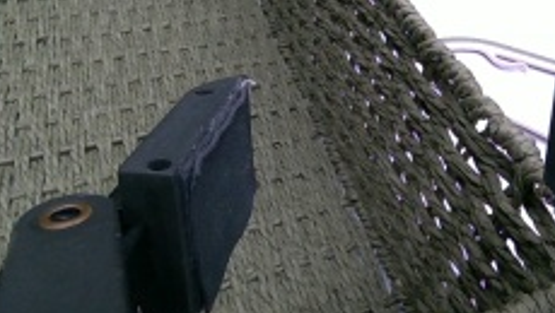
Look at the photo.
I'd like the distance from the camera to the green basket at (425, 116). Answer in inches.
Answer:
6.9
Now find how far the green basket at (425, 116) is from point (230, 133). Answer in inches.
Answer:
4.0
How far away does point (206, 251) sit from the point where this was shot? Answer in inches.
Answer:
3.3
How far into the scene is point (6, 222), counting from the camera? Answer in inches.
Answer:
10.2
From where this photo was taken, how far away is point (380, 174)? Answer in inches.
Answer:
8.8
